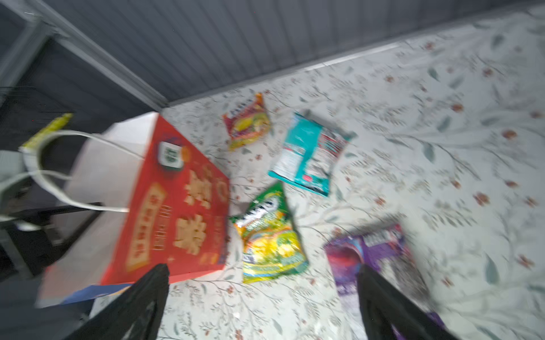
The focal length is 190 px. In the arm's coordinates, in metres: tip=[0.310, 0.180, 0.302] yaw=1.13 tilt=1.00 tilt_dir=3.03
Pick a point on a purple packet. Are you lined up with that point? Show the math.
Purple packet: at (368, 250)
Where the gripper would land if lowered straight down: (338, 271)
Error right in the picture ≈ 0.049 m
Error up in the picture ≈ 0.027 m
Picture right, in the arm's axes = (cos(yaw), sin(yaw)) = (cos(1.13), sin(1.13)) = (0.427, 0.904)
Picture up, in the arm's axes = (-sin(yaw), cos(yaw)) = (-0.904, 0.427)
Move = error right × picture right + error up × picture up = 0.049 × (0.427, 0.904) + 0.027 × (-0.904, 0.427) = (-0.003, 0.056) m
Goal = tip + move = (0.310, 0.180) + (-0.003, 0.056) = (0.307, 0.236) m
Length of the move = √((-0.003)² + 0.056²) = 0.056 m
Lined up (within 0.02 m)? 0.056 ≥ 0.02, so no
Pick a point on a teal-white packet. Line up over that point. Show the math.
Teal-white packet: at (310, 152)
Where the gripper would land if lowered straight down: (338, 271)
Error right in the picture ≈ -0.023 m
Error up in the picture ≈ 0.204 m
Picture right, in the arm's axes = (cos(yaw), sin(yaw)) = (cos(1.13), sin(1.13)) = (0.427, 0.904)
Picture up, in the arm's axes = (-sin(yaw), cos(yaw)) = (-0.904, 0.427)
Move = error right × picture right + error up × picture up = -0.023 × (0.427, 0.904) + 0.204 × (-0.904, 0.427) = (-0.194, 0.066) m
Goal = tip + move = (0.310, 0.180) + (-0.194, 0.066) = (0.116, 0.246) m
Length of the move = √((-0.194)² + 0.066²) = 0.205 m
Lined up to begin with (within 0.02 m)? 0.205 ≥ 0.02, so no
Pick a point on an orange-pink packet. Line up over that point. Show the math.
Orange-pink packet: at (245, 125)
Where the gripper would land if lowered straight down: (338, 271)
Error right in the picture ≈ -0.178 m
Error up in the picture ≈ 0.313 m
Picture right, in the arm's axes = (cos(yaw), sin(yaw)) = (cos(1.13), sin(1.13)) = (0.427, 0.904)
Picture up, in the arm's axes = (-sin(yaw), cos(yaw)) = (-0.904, 0.427)
Move = error right × picture right + error up × picture up = -0.178 × (0.427, 0.904) + 0.313 × (-0.904, 0.427) = (-0.359, -0.027) m
Goal = tip + move = (0.310, 0.180) + (-0.359, -0.027) = (-0.049, 0.153) m
Length of the move = √((-0.359)² + (-0.027)²) = 0.360 m
Lined up to begin with (within 0.02 m)? 0.360 ≥ 0.02, so no
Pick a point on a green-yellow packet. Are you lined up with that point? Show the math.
Green-yellow packet: at (270, 238)
Where the gripper would land if lowered straight down: (338, 271)
Error right in the picture ≈ -0.118 m
Error up in the picture ≈ 0.051 m
Picture right, in the arm's axes = (cos(yaw), sin(yaw)) = (cos(1.13), sin(1.13)) = (0.427, 0.904)
Picture up, in the arm's axes = (-sin(yaw), cos(yaw)) = (-0.904, 0.427)
Move = error right × picture right + error up × picture up = -0.118 × (0.427, 0.904) + 0.051 × (-0.904, 0.427) = (-0.096, -0.085) m
Goal = tip + move = (0.310, 0.180) + (-0.096, -0.085) = (0.214, 0.095) m
Length of the move = √((-0.096)² + (-0.085)²) = 0.128 m
Lined up (within 0.02 m)? 0.128 ≥ 0.02, so no
